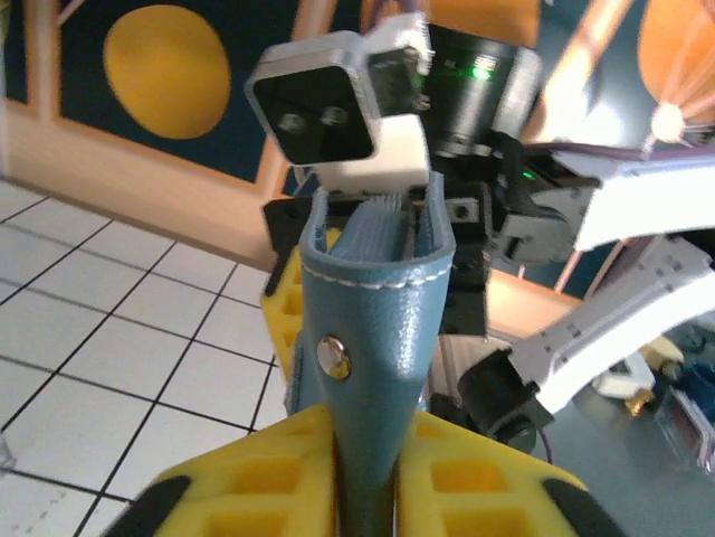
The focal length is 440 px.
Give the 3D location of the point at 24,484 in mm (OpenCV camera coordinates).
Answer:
(-261, 168, 345)

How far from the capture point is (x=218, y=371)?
1.661 feet

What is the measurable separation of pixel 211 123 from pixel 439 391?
511mm

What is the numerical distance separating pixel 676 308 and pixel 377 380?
0.419 metres

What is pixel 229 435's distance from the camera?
1.453 feet

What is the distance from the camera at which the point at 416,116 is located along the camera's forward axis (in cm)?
17.0

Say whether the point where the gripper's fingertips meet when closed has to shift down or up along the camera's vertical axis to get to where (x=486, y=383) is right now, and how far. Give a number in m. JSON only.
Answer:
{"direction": "down", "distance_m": 0.078}

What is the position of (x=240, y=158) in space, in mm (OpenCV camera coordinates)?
(-177, -174, 682)

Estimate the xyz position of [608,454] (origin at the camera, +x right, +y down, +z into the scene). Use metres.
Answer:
(0.357, 0.259, 0.619)

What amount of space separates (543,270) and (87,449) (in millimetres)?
676

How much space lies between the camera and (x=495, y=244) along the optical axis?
267 mm

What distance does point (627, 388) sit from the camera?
720mm

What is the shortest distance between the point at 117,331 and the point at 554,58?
0.663 m

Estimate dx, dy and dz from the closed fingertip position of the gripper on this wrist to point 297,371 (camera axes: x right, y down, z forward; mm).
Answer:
(-19, -3, 43)

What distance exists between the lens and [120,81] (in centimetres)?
63.7

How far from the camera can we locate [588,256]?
28.56 inches

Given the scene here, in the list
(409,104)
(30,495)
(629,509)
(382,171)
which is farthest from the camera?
(629,509)

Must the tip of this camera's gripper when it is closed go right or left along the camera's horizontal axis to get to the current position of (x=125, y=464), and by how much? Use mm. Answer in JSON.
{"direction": "left", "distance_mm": 203}

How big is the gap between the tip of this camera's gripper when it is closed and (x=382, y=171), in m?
0.121

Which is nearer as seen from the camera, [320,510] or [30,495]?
[320,510]

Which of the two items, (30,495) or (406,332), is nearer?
(406,332)

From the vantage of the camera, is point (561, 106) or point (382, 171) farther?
point (561, 106)

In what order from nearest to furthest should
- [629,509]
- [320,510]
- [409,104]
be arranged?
[320,510] → [409,104] → [629,509]

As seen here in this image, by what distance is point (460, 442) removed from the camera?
0.075 metres

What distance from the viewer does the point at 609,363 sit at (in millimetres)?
404

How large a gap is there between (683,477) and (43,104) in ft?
3.585
